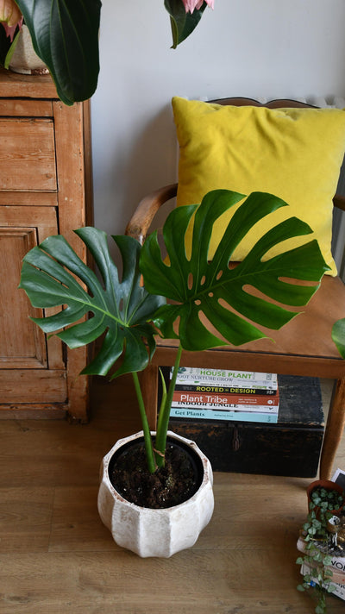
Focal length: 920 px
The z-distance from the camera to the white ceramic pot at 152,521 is 6 feet.
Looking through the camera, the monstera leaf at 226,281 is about 6 feet away.
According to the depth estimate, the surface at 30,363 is 7 feet from the camera.
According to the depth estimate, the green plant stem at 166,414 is 6 feet from the camera.
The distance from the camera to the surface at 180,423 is 7 feet.
